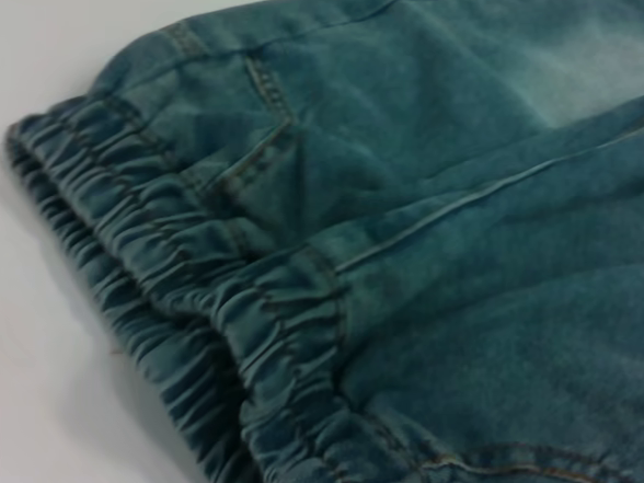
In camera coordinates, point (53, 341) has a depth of 211 mm.
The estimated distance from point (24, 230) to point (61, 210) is 17 mm.
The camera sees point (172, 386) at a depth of 193 mm.
